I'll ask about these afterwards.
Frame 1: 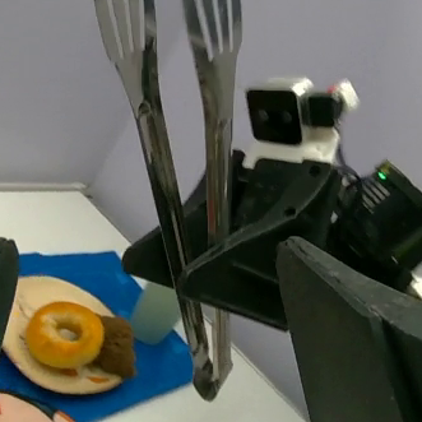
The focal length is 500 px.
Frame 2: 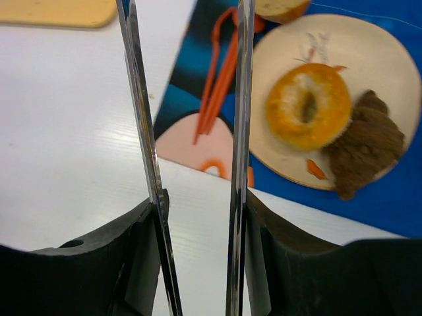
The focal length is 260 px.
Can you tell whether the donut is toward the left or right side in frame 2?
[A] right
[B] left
A
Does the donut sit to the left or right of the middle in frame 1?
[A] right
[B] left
B
